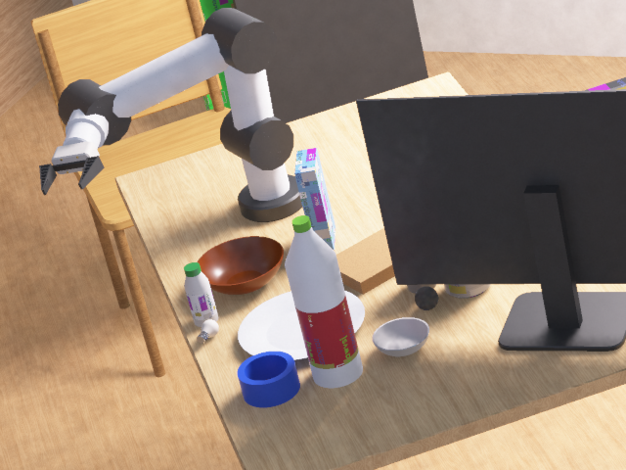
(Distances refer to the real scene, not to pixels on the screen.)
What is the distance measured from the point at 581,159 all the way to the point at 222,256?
0.856 metres

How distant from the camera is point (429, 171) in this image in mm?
3702

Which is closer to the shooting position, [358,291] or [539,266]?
[539,266]

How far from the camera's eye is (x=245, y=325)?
3.972m

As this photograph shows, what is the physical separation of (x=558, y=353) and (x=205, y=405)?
1790 mm

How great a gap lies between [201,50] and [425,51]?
2691 mm

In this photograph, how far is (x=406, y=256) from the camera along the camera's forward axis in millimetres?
3812

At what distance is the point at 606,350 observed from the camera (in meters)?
3.687

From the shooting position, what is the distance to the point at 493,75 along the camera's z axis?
258.08 inches

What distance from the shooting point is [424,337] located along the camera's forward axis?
3.822 metres

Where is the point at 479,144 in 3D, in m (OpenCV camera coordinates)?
(0.276, -0.150, 3.642)

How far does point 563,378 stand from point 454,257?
0.969 ft

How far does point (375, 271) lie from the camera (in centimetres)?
401.7

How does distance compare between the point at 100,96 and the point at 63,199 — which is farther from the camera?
the point at 63,199

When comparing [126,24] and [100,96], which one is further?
[126,24]

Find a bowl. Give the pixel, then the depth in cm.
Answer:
[401, 336], 385.1 cm

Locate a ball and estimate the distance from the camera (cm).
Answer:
[426,298], 389.0 cm

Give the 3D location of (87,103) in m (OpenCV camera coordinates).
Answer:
(-0.430, -0.251, 4.196)

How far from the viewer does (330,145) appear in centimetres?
453.6
